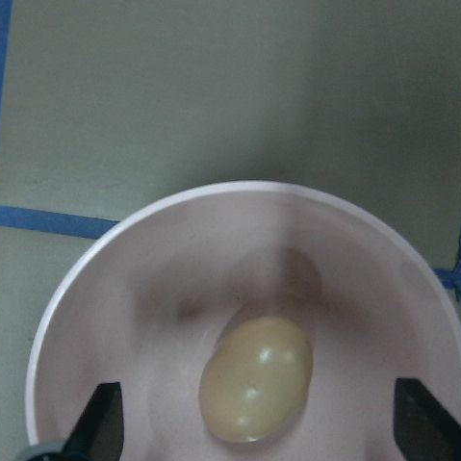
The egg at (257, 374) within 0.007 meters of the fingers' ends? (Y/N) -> N
